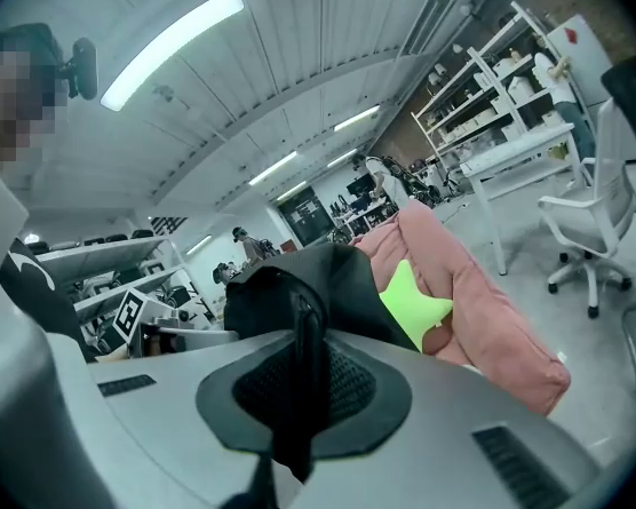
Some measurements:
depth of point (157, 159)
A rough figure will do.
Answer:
around 63 in
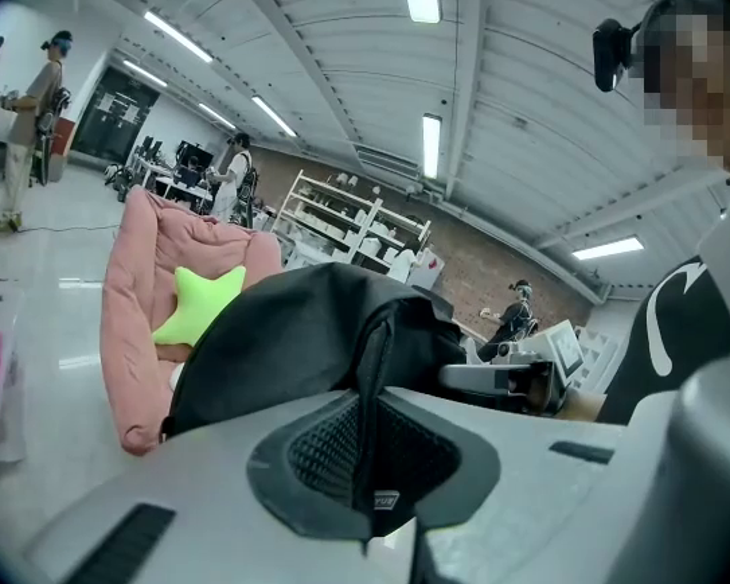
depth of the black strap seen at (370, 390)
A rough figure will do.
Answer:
around 4 in
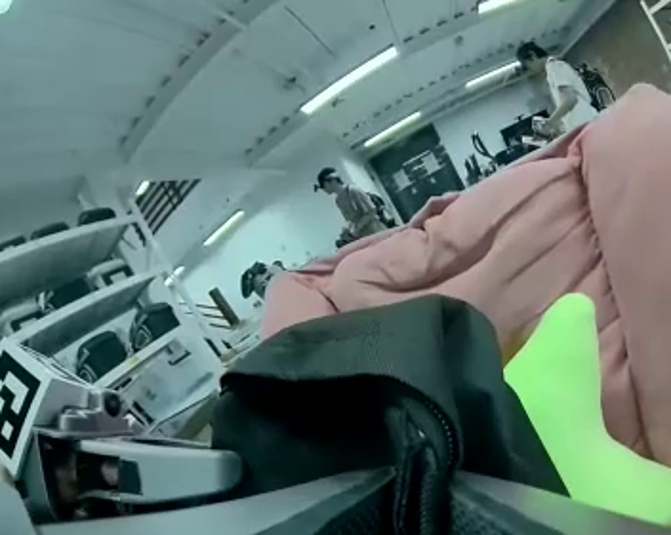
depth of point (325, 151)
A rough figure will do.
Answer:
around 191 in
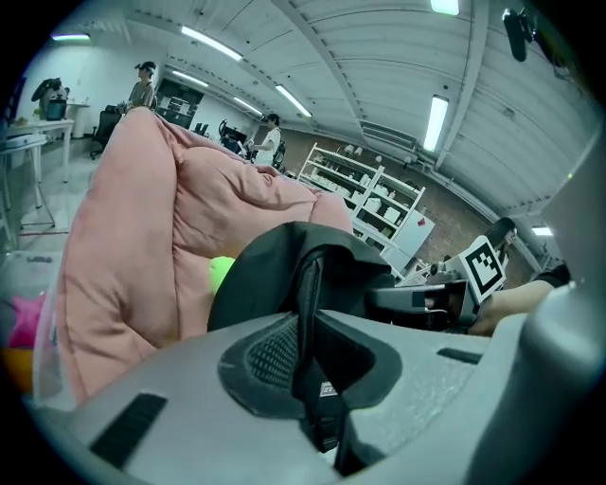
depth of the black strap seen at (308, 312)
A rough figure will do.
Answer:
around 4 in
